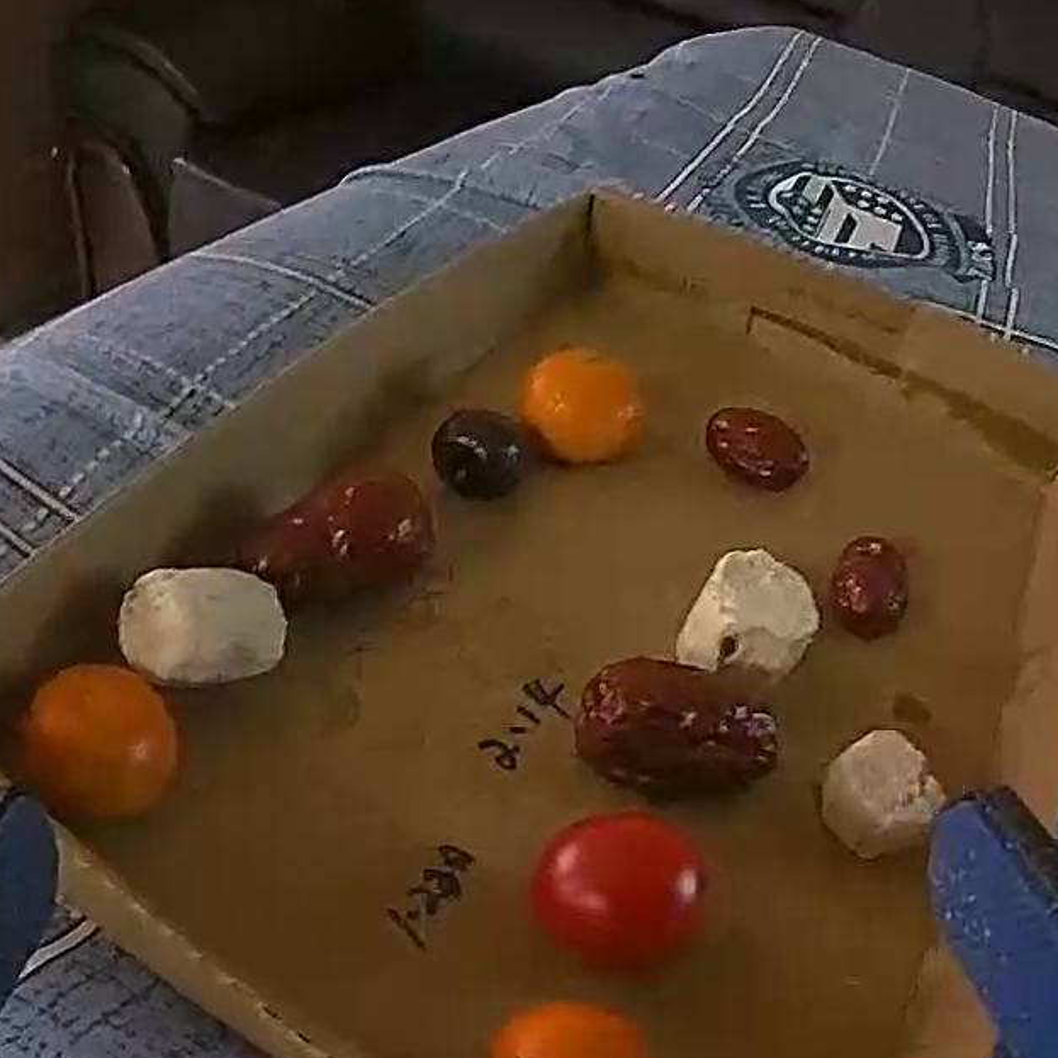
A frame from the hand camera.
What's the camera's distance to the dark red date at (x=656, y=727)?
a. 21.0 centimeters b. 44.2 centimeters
a
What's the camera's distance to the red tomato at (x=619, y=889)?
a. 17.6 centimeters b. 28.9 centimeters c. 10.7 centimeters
a
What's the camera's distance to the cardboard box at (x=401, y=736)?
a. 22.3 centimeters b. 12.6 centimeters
a
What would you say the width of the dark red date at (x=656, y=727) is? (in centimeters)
2.9 centimeters.
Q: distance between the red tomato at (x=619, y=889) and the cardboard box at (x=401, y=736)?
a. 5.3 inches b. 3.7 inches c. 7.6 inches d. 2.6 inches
d
